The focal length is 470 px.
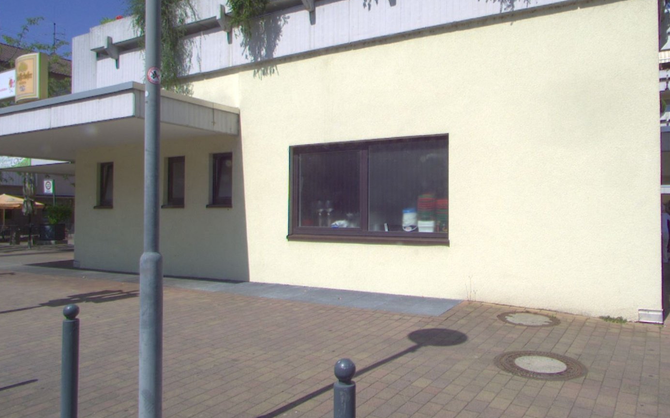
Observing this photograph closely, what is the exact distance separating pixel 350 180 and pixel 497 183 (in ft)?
18.0

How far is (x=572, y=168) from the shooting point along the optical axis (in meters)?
5.82

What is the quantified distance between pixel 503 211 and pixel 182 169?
6.62 meters

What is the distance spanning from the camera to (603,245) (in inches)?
220

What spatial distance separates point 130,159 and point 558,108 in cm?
885

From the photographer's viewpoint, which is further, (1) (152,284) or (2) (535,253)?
(1) (152,284)

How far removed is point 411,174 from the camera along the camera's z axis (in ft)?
23.7

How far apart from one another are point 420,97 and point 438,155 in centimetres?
89

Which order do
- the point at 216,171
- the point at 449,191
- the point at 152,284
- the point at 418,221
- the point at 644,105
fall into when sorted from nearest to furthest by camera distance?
1. the point at 644,105
2. the point at 449,191
3. the point at 418,221
4. the point at 152,284
5. the point at 216,171

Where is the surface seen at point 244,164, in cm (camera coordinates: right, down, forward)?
(-166, -79, 899)

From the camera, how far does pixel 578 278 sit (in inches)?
226

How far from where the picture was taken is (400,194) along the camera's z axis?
733 centimetres

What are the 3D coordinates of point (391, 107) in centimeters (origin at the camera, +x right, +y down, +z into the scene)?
(88, -150, 721)

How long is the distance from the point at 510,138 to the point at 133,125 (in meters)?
6.18

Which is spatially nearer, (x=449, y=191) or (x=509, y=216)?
(x=509, y=216)

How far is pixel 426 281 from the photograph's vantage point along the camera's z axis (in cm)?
691

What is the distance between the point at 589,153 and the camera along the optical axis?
18.7ft

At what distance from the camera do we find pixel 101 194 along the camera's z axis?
37.9ft

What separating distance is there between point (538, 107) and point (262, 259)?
5.25 metres

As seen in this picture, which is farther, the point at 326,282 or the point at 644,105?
the point at 326,282

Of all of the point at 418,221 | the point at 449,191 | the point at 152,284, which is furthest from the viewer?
the point at 152,284

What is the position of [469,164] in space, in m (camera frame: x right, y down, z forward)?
(1.92, -0.62, 6.56)

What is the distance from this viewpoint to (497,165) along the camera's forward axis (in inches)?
250
